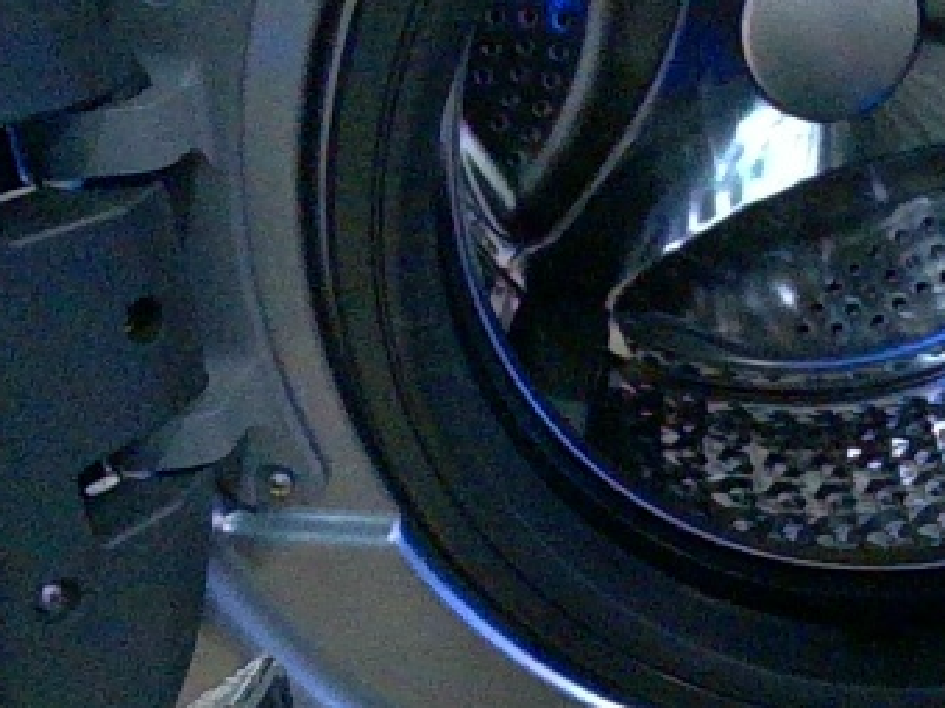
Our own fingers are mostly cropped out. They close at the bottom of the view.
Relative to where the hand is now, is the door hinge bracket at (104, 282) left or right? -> left
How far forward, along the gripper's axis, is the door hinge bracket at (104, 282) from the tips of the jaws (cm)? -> 16.3 centimeters
